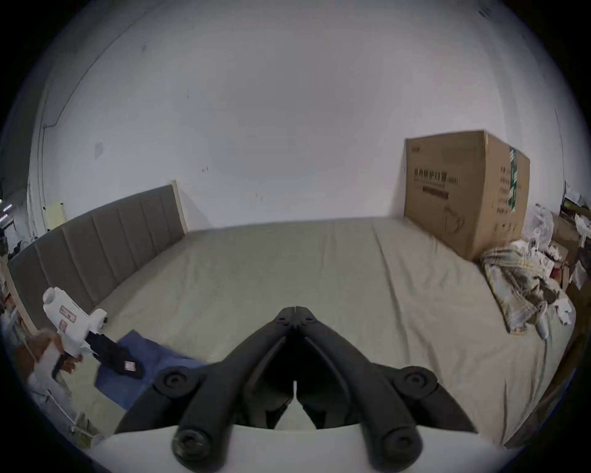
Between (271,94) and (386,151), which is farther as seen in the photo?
(386,151)

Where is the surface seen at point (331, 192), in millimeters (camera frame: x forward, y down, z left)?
(985, -257, -214)

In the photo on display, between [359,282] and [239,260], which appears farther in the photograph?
[239,260]

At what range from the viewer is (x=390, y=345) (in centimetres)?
26.9

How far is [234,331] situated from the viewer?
0.343 m

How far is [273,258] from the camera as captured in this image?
0.645 metres

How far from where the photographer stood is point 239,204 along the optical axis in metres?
1.041

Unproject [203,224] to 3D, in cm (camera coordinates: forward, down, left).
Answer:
(110.2, -8.4, 63.0)

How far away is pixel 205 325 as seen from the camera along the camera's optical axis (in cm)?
35.7

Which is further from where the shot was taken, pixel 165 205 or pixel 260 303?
pixel 165 205

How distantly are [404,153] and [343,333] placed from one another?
1.056 m

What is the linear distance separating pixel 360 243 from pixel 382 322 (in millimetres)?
407

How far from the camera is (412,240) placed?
0.661 metres

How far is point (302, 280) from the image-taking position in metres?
0.509

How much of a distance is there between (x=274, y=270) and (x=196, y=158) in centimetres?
90.5

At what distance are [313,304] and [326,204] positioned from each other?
2.343 ft

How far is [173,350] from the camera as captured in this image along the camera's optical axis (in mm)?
275

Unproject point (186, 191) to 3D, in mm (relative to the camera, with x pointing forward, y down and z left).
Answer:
(1016, -306, 742)

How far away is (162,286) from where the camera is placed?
50.0 centimetres

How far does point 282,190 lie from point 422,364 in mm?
985

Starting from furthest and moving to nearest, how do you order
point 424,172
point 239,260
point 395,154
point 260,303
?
point 395,154 > point 424,172 > point 239,260 > point 260,303

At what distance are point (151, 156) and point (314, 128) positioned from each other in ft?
3.825

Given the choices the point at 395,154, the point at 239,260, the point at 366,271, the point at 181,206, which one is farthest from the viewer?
the point at 181,206
